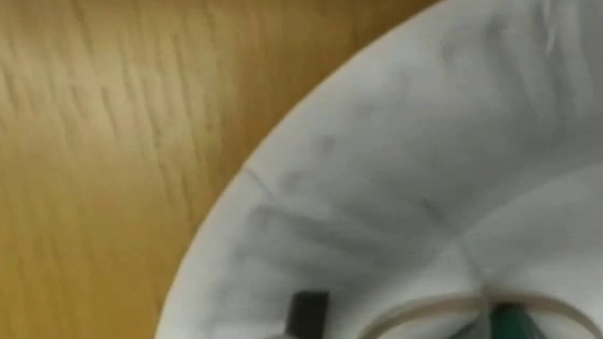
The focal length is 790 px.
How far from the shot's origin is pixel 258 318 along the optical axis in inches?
6.54

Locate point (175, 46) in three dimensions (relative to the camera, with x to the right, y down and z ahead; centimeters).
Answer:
(-2.3, -2.3, 15.3)

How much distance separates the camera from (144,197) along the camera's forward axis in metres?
0.165

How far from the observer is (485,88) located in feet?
0.479

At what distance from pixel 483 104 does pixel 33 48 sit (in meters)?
0.085

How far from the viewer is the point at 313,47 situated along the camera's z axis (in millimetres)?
151

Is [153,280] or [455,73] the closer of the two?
[455,73]

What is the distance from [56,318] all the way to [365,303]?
0.068 metres

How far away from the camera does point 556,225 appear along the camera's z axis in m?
0.158

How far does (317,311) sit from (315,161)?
0.095ft

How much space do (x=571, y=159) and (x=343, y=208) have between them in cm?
4.6

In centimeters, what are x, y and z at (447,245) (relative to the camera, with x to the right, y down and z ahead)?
(3.1, 1.6, 16.1)

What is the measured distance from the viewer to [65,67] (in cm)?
15.6

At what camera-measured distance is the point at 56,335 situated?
0.588 ft

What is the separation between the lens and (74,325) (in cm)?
17.8

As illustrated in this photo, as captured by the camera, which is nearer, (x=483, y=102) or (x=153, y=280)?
(x=483, y=102)

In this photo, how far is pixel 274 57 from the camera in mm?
152

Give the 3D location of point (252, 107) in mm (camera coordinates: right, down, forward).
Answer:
(-9, -12, 156)

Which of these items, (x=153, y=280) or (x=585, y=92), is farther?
(x=153, y=280)

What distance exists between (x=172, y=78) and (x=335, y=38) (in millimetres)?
32

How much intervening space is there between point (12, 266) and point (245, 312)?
2.02 inches
